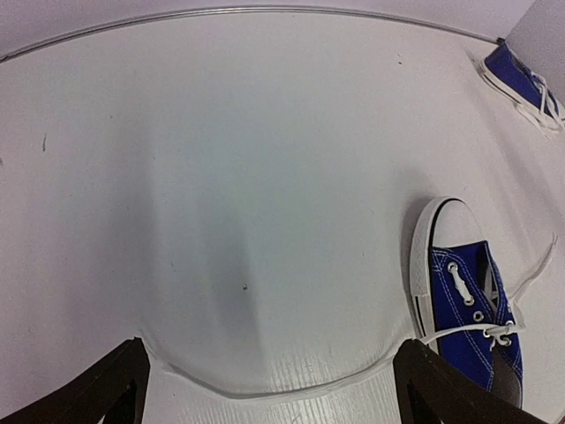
How far does the camera sit from the spot at pixel (379, 167)? Answer in a sentence.
The range from the camera to the spot at pixel (379, 167) is 30.2 centimeters.
In this photo, does the spot at pixel (64, 96) lie less than 20 centimeters from the point the shot was taken from?
No.
The spot at pixel (379, 167) is how far from the spot at pixel (64, 96)? Answer in a sentence.
The direct distance between the spot at pixel (64, 96) and the spot at pixel (379, 167) works out to 36.9 centimeters.
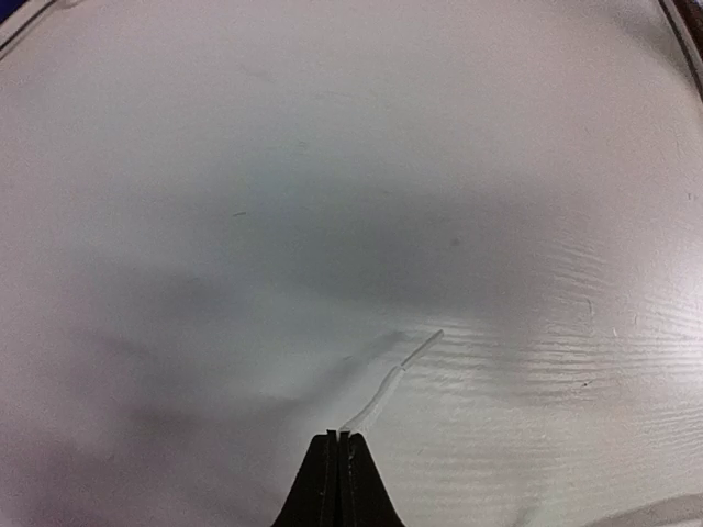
How far does the camera sit from the spot at pixel (380, 219)? Answer in a sentence.
The range from the camera to the spot at pixel (380, 219) is 14.8 centimeters.
In this photo, does the spot at pixel (173, 144) lie less than 10 centimeters from the point the shot was taken from?
No.
The spot at pixel (45, 146) is how far from the spot at pixel (294, 291)? Answer in a sentence.
The direct distance between the spot at pixel (294, 291) and the spot at pixel (45, 146) works out to 16.0 centimeters.
